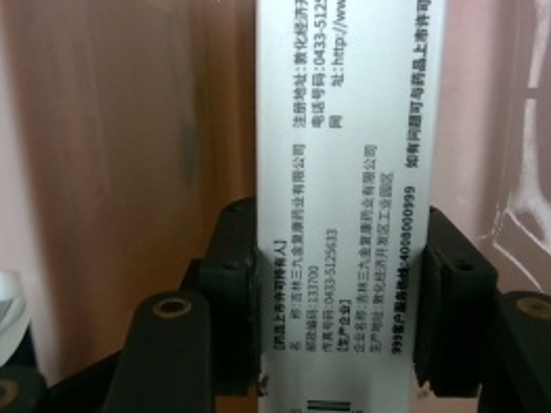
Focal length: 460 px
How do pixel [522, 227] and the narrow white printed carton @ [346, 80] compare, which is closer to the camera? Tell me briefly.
The narrow white printed carton @ [346, 80] is closer.
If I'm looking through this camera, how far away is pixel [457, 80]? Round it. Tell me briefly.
Depth: 0.16 m.
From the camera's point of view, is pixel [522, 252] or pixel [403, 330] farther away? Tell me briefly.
It's pixel [522, 252].
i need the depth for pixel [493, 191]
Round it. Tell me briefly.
About 0.17 m.
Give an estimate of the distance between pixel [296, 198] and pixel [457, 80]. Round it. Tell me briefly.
Estimated: 0.12 m.
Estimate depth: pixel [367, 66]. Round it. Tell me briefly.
I'd estimate 0.06 m.
